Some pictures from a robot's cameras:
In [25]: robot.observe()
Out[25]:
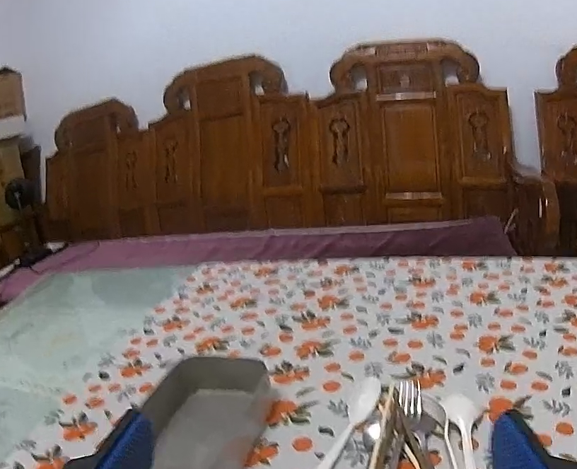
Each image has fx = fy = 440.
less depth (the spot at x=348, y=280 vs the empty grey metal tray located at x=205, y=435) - The empty grey metal tray located at x=205, y=435.
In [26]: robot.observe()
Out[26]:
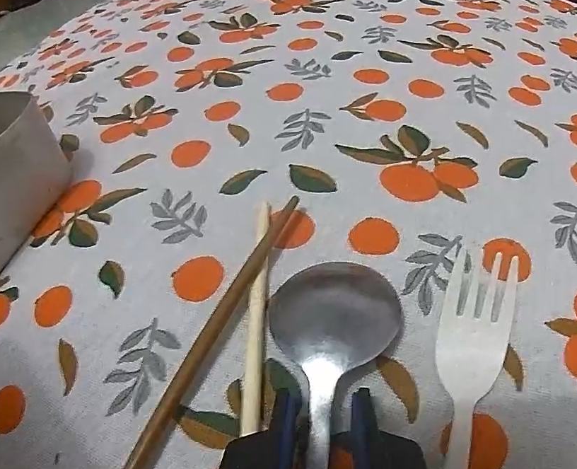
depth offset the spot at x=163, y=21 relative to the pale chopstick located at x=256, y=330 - 244 mm.
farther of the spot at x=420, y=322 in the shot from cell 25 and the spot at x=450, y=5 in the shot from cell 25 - The spot at x=450, y=5 in the shot from cell 25.
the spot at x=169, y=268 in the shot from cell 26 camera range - 171 mm.
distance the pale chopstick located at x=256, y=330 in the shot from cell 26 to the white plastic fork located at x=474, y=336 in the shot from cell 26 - 74 mm.
